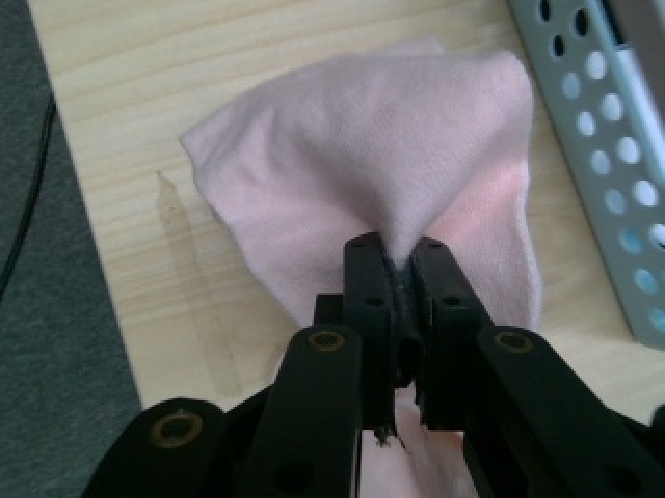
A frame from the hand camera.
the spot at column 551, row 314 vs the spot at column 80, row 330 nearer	The spot at column 551, row 314
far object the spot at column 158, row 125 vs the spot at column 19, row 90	The spot at column 19, row 90
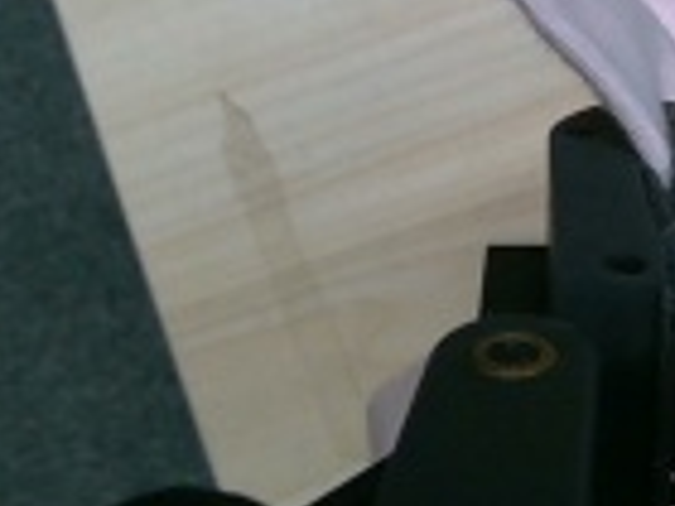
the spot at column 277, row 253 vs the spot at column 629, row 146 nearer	The spot at column 629, row 146
